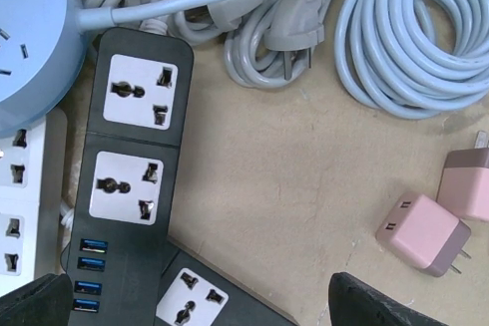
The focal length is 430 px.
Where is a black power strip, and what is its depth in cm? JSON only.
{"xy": [145, 61], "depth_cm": 21.8}
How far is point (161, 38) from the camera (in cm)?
21.9
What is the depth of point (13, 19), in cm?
20.1
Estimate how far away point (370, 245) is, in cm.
30.3
